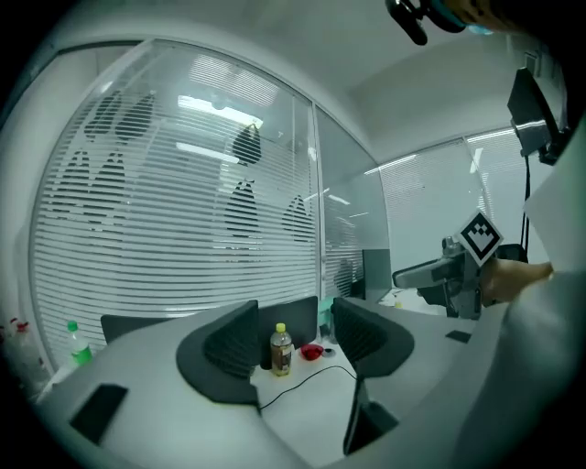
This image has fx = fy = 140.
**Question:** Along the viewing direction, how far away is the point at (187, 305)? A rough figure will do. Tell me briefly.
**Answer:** Roughly 0.35 m from the viewpoint.

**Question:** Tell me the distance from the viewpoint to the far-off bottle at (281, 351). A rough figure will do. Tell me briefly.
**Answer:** Somewhere near 0.37 m.

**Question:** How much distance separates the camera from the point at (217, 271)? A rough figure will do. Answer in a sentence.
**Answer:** It's about 0.43 m away.

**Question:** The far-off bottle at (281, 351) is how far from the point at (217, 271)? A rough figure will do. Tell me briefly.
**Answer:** roughly 0.34 m

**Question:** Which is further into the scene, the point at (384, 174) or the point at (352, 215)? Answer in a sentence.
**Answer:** That's the point at (384, 174).

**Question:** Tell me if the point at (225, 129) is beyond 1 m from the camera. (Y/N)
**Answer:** N

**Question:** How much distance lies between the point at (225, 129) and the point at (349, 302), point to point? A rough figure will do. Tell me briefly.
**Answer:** Best guess: 0.73 m.

